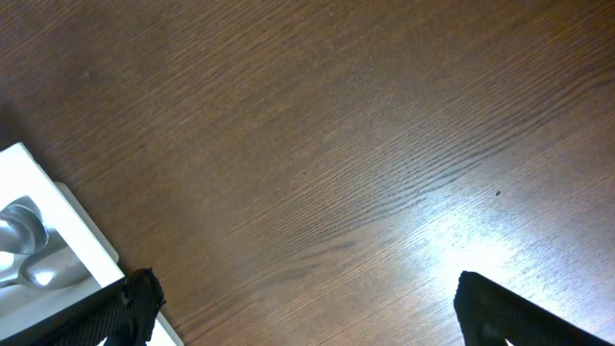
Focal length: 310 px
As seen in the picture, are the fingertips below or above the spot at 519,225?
Below.

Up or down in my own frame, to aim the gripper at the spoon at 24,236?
Down.

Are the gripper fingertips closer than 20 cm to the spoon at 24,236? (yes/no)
No.

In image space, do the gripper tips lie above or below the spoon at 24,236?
Below.

